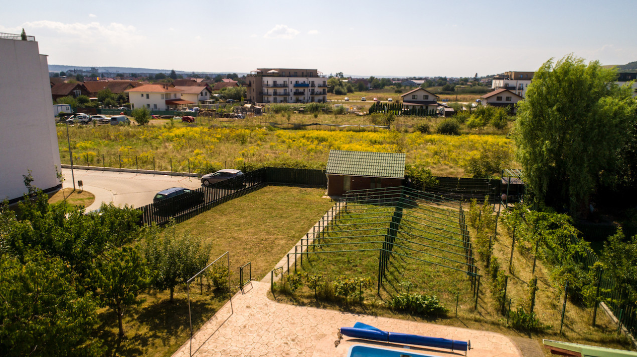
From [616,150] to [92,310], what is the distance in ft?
83.6

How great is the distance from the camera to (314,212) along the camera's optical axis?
24.3 m

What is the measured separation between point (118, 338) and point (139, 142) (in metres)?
37.8

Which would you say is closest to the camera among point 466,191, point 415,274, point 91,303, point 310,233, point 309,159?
point 91,303

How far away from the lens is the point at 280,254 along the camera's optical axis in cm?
1814

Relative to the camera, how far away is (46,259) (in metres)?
9.77

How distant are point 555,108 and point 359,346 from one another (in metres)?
18.2

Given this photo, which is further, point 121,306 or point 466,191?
point 466,191

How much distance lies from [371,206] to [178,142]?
2858 cm

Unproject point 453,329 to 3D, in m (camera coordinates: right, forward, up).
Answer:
(4.44, 12.59, -4.98)

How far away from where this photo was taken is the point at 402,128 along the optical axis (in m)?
56.9

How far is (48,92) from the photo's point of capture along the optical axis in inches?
1076

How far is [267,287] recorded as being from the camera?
592 inches

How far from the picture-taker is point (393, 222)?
18062 millimetres

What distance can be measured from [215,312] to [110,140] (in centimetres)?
4051

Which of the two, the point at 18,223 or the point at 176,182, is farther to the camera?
the point at 176,182

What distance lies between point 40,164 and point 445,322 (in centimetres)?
2781

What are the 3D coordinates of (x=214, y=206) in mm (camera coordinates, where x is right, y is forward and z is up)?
(-6811, 25062, -1838)

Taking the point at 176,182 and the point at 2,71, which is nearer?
the point at 2,71

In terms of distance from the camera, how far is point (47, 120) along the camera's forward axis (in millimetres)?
27016

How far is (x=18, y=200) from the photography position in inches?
976

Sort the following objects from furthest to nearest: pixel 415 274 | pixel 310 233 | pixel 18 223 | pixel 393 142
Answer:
1. pixel 393 142
2. pixel 310 233
3. pixel 415 274
4. pixel 18 223

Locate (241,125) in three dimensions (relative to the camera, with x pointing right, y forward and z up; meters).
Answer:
(-12.04, 59.50, 8.18)
